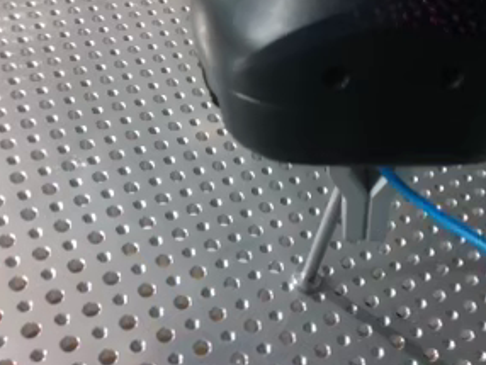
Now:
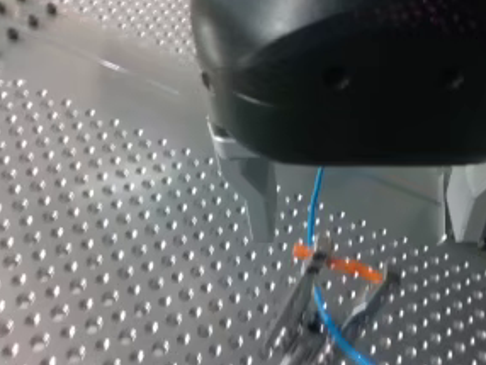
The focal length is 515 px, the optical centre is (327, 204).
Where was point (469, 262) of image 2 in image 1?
out of view
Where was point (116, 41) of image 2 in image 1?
out of view
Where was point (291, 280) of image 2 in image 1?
hidden
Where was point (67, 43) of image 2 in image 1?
out of view
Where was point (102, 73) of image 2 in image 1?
out of view
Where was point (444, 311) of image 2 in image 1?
out of view
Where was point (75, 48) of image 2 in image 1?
out of view
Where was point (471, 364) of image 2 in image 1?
out of view
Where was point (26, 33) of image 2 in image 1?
out of view
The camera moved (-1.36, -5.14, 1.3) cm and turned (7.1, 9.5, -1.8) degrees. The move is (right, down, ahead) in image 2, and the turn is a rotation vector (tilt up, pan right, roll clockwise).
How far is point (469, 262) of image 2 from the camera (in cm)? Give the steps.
Same point in image 1: out of view, so can't triangulate
Estimated depth ≈ 46.1 cm
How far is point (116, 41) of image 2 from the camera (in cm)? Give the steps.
Same point in image 1: out of view, so can't triangulate
Estimated depth ≈ 49.5 cm
